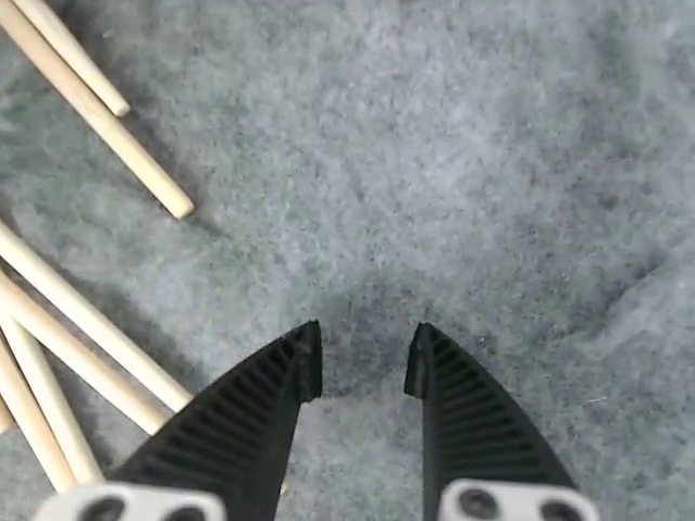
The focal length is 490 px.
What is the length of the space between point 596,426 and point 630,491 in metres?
0.022

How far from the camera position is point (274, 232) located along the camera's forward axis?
13.1 centimetres

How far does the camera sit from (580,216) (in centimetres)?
13.6

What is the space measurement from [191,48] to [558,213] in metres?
0.107

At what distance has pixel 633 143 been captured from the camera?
135 mm

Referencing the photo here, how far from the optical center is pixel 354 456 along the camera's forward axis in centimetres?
13.5

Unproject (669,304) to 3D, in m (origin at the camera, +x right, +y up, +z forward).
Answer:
(0.091, -0.012, 0.138)

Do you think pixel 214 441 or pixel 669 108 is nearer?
pixel 214 441

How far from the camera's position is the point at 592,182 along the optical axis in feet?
0.444

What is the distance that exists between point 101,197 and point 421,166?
84 millimetres

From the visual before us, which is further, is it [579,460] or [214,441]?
[579,460]

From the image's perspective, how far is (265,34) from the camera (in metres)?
0.127

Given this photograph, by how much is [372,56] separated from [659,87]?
80 millimetres

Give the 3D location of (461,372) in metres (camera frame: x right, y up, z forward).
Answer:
(0.025, -0.024, 0.107)

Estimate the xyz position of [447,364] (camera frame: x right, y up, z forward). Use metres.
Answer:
(0.022, -0.023, 0.110)

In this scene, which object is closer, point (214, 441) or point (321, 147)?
point (214, 441)

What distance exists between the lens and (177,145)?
128 millimetres

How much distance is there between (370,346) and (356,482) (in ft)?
0.124

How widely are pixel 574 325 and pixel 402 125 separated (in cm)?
7.4

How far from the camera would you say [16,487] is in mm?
130

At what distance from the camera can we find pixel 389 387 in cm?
13.5
